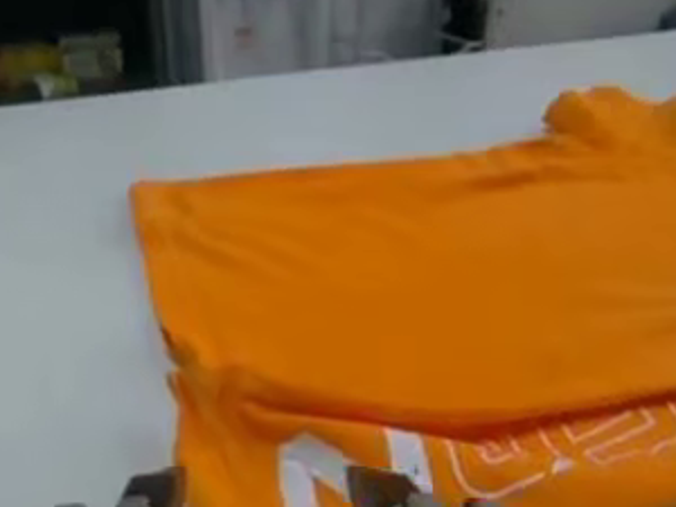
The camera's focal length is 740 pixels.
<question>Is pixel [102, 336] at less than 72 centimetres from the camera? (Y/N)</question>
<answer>Y.</answer>
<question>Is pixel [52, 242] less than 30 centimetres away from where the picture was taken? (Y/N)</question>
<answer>N.</answer>
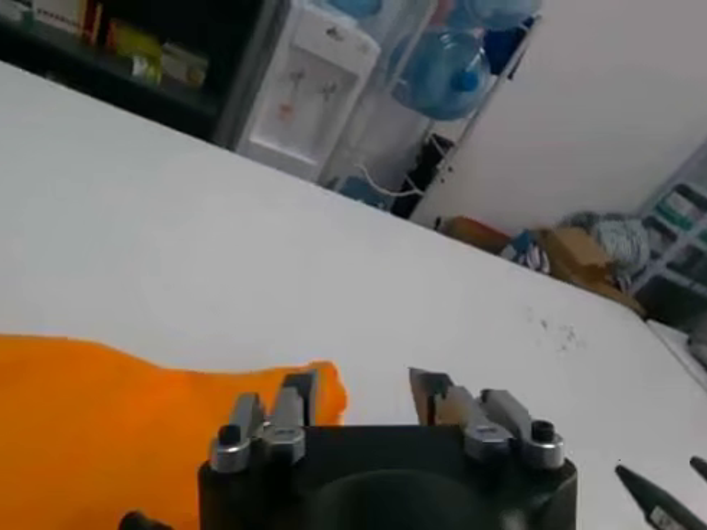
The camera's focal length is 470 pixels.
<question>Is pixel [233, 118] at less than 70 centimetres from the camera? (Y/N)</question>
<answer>N.</answer>
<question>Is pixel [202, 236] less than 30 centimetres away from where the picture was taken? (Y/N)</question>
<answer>N.</answer>
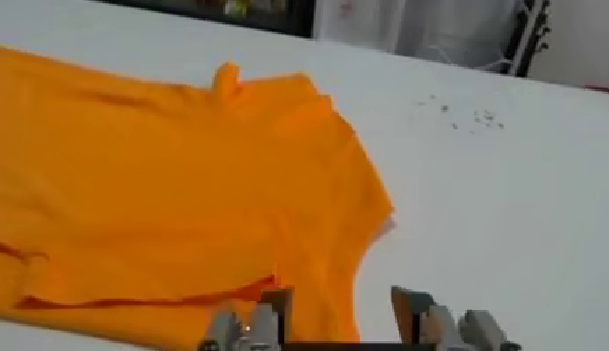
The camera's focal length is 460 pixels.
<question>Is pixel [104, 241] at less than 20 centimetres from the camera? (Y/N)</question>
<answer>N.</answer>
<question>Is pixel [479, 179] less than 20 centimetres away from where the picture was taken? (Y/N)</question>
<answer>N.</answer>
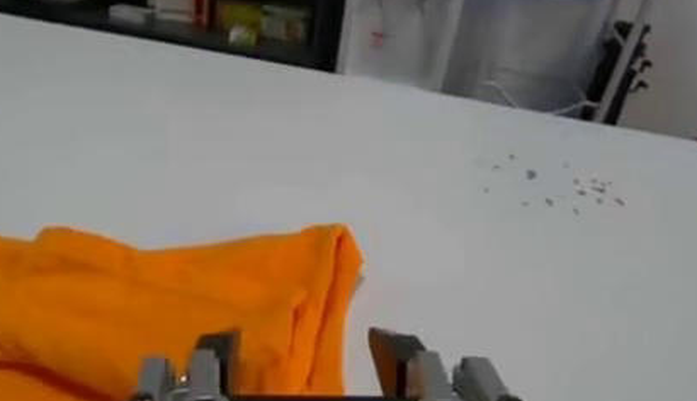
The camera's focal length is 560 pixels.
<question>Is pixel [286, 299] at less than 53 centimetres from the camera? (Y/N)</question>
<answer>Y.</answer>
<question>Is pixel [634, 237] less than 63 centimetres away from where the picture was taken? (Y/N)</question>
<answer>Y.</answer>
